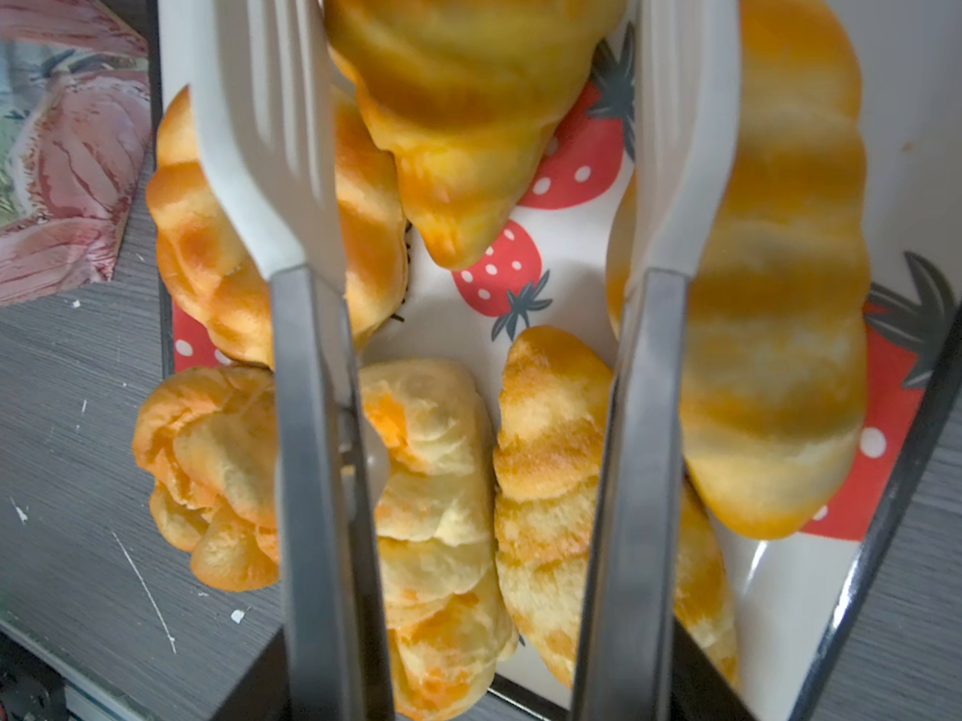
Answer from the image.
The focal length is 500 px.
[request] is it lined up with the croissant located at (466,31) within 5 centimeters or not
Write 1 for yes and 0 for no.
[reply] 0
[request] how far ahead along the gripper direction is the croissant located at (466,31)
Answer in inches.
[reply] Around 2.5 inches forward.
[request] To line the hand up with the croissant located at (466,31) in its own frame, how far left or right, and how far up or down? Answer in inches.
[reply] It's 0.1 inches left and 3.5 inches up.
